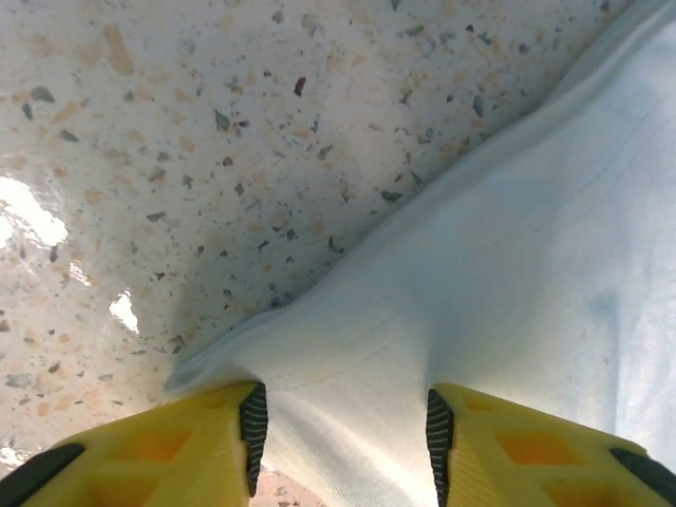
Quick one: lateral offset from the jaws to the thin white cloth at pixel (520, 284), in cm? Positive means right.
+4.2

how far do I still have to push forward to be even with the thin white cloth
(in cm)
1.8

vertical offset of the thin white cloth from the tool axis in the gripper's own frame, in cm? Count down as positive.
-2.1

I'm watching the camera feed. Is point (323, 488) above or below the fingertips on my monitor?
below

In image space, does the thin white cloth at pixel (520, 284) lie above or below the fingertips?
above

